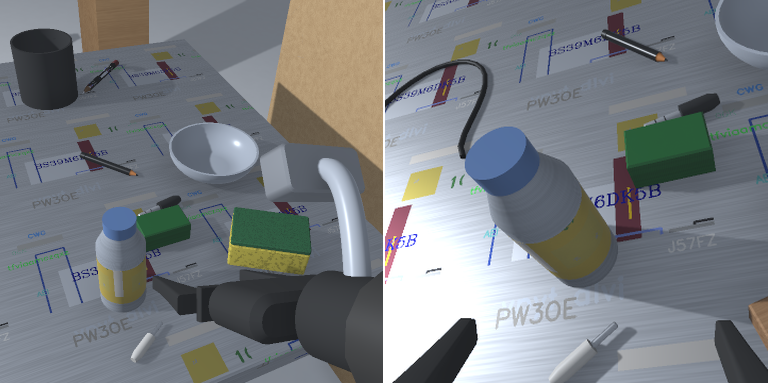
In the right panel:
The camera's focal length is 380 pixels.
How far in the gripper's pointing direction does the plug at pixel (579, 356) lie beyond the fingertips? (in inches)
That'd be 2.8in.

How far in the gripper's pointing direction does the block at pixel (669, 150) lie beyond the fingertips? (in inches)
That'd be 5.5in.

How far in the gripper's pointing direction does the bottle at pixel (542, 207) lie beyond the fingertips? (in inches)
That'd be 2.5in.

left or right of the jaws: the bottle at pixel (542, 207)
Left, I think.

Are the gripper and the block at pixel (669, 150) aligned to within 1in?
no

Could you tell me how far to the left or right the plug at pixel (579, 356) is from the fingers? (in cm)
Should be 1.7cm to the left.

